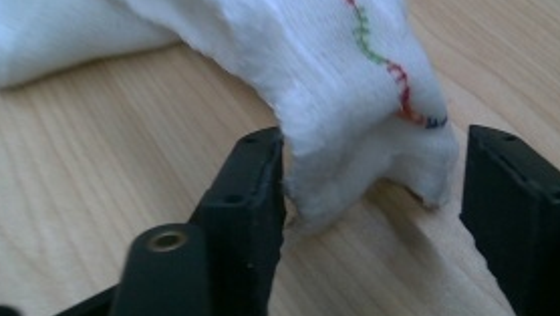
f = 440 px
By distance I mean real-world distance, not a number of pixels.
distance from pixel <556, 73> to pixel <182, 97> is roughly 5.0 inches
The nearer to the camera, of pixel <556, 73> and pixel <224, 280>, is pixel <224, 280>.
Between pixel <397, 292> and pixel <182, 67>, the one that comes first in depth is pixel <397, 292>.
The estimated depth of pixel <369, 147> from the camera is 3.7 inches.
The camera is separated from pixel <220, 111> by 5.3 inches.
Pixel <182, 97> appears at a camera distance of 5.3 inches.
